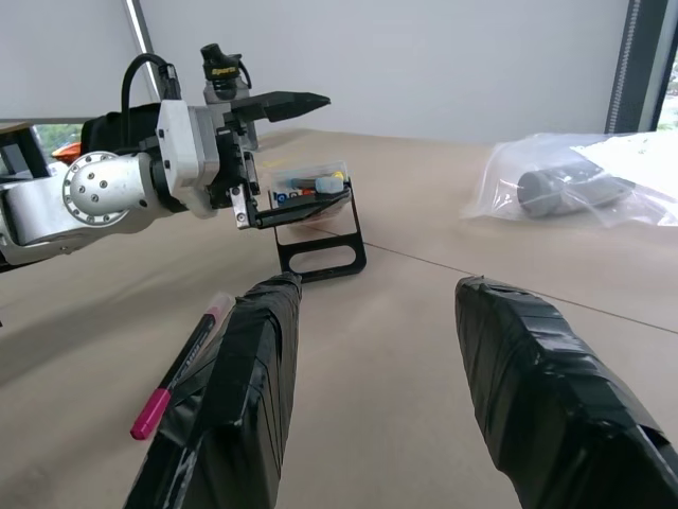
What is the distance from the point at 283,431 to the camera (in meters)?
0.078

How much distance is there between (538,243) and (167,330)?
0.338 m

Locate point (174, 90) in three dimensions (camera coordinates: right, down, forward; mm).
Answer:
(-117, -120, 304)

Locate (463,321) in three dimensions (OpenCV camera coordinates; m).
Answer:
(0.030, 0.016, 0.096)

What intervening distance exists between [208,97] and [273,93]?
49.7 centimetres

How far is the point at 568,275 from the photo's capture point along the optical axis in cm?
34.0

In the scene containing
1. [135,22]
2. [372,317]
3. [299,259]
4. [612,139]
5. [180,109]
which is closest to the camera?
[180,109]

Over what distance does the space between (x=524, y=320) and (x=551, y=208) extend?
39.5cm

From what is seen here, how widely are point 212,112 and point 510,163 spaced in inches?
13.02

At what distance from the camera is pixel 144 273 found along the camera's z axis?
1.396 ft

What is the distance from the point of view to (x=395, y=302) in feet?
1.095

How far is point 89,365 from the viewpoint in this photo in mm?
309

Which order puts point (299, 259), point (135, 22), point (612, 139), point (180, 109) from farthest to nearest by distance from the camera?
point (135, 22) → point (612, 139) → point (299, 259) → point (180, 109)

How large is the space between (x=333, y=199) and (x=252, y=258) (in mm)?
135

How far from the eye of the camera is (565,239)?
39.2 centimetres

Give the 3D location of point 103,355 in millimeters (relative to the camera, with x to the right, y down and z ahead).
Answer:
(-177, 78, 317)

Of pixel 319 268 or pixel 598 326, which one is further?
pixel 319 268

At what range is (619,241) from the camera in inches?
14.85

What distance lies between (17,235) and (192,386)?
300 millimetres

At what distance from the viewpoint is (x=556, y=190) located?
409 millimetres

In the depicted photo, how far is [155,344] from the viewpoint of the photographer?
0.323m

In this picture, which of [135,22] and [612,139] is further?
[135,22]
